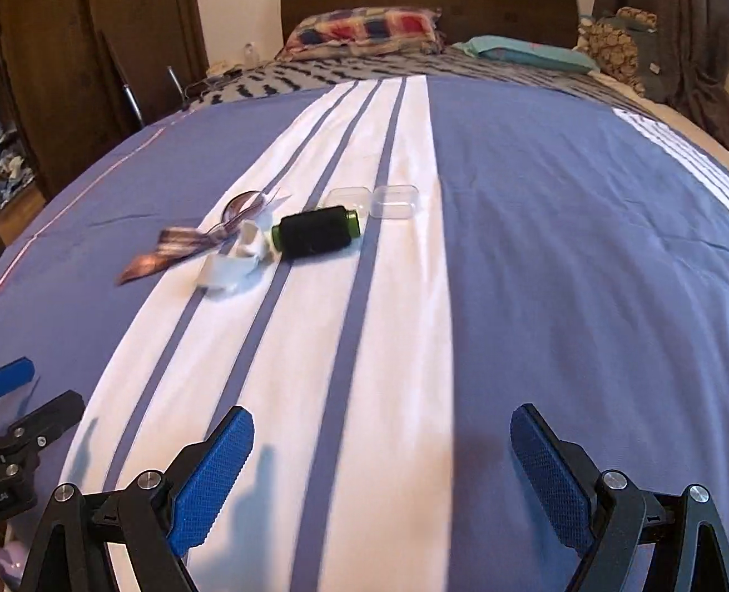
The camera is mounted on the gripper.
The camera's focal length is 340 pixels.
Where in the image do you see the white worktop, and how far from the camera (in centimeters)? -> No white worktop in this image
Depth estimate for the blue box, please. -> Not in the image
Give a pixel on the white crumpled scrap, and its distance along the optical axis in centimeters. -> x=235, y=266, 19.3 centimeters
